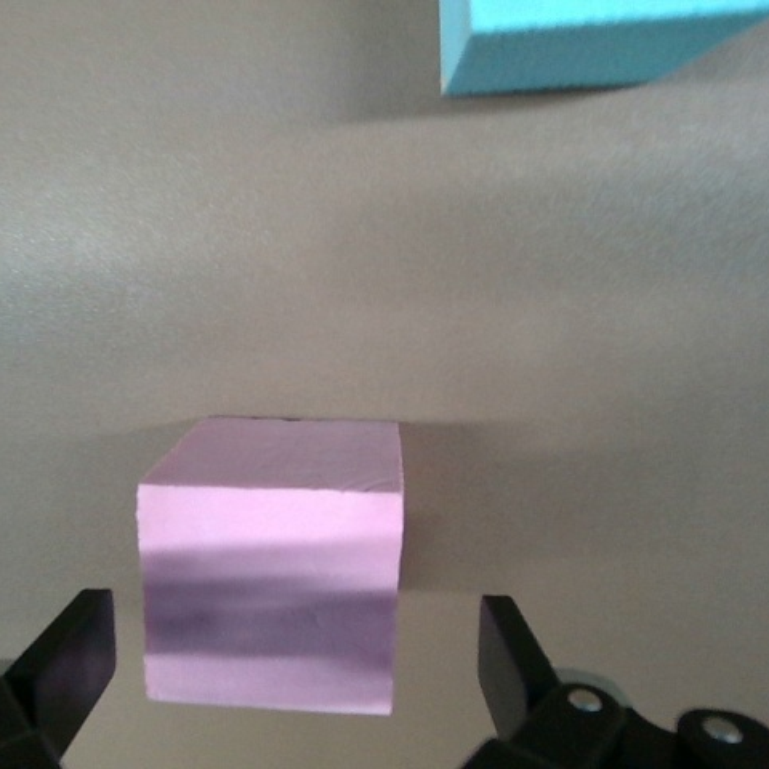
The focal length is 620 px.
Relative to the gripper's fingertips, the light blue block is positioned 45 mm to the right, 137 mm up and 24 mm back.
